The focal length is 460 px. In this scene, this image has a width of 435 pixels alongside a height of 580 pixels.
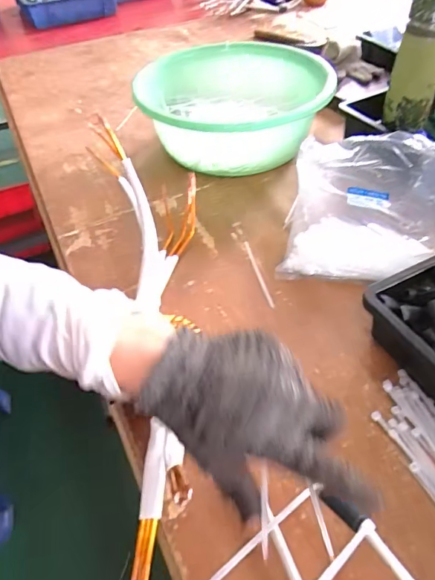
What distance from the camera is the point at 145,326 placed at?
32.1cm

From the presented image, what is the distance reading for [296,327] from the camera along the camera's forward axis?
512 mm

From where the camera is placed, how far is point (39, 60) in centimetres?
103.6

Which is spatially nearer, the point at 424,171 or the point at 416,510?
the point at 416,510

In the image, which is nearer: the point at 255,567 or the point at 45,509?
the point at 255,567

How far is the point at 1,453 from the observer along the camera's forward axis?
49.72 inches

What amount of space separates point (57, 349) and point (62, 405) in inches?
42.39

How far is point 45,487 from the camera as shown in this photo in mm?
1266

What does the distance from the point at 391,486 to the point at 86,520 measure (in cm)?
106.3

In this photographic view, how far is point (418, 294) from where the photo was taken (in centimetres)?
46.0

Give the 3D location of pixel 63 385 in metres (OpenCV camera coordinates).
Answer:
(-0.426, 0.261, 1.303)

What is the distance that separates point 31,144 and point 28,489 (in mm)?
920

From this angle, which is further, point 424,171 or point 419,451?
point 424,171

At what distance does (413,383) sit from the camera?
44.6 cm

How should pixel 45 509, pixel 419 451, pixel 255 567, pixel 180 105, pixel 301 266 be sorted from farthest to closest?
pixel 45 509 > pixel 180 105 > pixel 301 266 > pixel 419 451 > pixel 255 567

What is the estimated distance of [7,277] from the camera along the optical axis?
1.059ft

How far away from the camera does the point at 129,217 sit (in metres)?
0.648

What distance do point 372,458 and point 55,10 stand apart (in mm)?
1464

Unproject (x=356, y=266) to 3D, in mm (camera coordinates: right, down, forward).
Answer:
(165, -29, 539)

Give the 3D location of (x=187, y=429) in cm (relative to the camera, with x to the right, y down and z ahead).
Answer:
(-1.9, 8.7, 30.0)

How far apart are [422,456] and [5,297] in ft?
1.176

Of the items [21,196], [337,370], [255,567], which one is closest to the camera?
[255,567]

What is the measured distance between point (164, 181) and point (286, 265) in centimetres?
24.8
